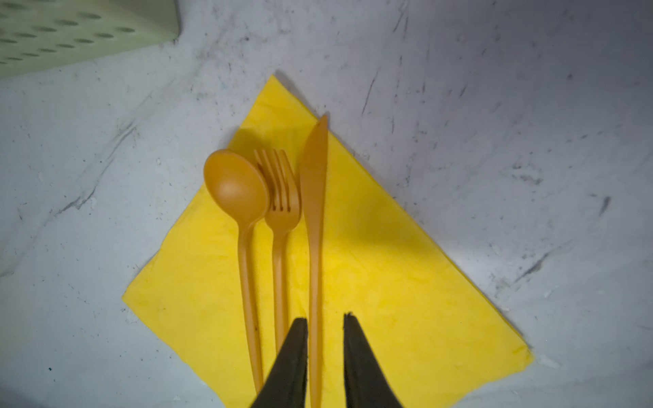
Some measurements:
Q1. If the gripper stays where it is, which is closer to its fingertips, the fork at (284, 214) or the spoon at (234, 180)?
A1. fork

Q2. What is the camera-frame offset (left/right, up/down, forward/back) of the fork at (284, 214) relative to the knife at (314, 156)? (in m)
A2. left 0.018, down 0.031, forward 0.009

